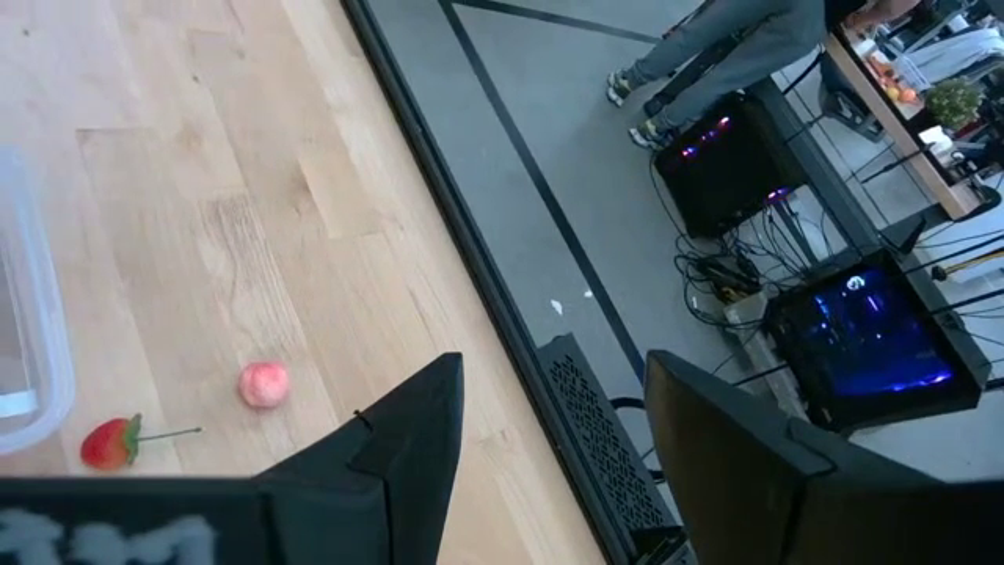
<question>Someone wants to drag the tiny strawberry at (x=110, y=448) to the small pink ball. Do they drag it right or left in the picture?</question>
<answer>right</answer>
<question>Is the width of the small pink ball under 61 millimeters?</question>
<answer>yes</answer>
